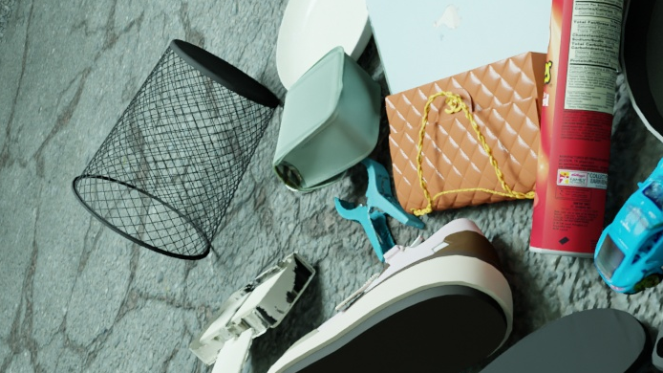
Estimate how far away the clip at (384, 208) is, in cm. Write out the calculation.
Endpoints: (364, 159), (421, 229)
Actual span ≈ 8.7 cm
Apparent span = √((421 - 364)² + (229 - 159)²) = 90 px
Focal length ≈ 880 px
Depth = focal length × actual span / apparent span = 880 × 8.7 / 90 = 85.1 cm
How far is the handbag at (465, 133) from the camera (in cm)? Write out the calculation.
Endpoints: (543, 54), (403, 208)
Actual span ≈ 17.2 cm
Apparent span = √((543 - 403)² + (208 - 54)²) = 208 px
Depth = focal length × actual span / apparent span = 880 × 17.2 / 208 = 72.8 cm
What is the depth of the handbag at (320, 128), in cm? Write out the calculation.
Endpoints: (333, 48), (333, 181)
Actual span ≈ 13.4 cm
Apparent span = 181 - 48 = 133 px
Depth = focal length × actual span / apparent span = 880 × 13.4 / 133 = 88.7 cm
